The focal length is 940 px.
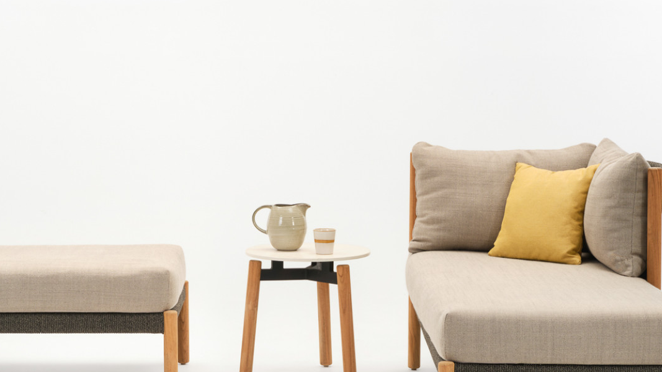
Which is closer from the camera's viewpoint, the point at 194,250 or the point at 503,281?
the point at 503,281

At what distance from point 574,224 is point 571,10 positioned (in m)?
2.14

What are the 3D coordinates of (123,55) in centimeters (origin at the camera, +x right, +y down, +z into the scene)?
(-113, -71, 507)

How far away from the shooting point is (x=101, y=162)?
505 centimetres

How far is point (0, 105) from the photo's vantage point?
4.99 meters

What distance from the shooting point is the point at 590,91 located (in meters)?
5.19

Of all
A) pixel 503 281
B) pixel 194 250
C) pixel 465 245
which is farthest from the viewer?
pixel 194 250

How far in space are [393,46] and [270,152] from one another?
2.86 feet

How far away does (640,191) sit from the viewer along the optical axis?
317 centimetres

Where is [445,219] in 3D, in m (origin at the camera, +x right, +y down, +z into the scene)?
(0.44, 0.13, 3.66)

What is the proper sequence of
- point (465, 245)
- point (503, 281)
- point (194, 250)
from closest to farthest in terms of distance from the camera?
point (503, 281), point (465, 245), point (194, 250)

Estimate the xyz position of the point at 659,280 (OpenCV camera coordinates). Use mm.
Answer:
(1054, 310, 3155)

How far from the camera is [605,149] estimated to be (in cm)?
359

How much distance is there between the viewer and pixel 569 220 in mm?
3390

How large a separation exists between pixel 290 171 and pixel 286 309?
81 centimetres

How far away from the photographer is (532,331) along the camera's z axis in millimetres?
2436

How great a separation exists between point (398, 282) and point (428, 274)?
79.2 inches

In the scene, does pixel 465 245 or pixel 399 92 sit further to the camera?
pixel 399 92

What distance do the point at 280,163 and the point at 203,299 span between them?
859mm

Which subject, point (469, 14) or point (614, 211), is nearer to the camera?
point (614, 211)

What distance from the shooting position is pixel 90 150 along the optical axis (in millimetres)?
5043

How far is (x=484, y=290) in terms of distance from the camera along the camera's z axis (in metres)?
2.73

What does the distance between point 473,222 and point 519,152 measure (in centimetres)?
34
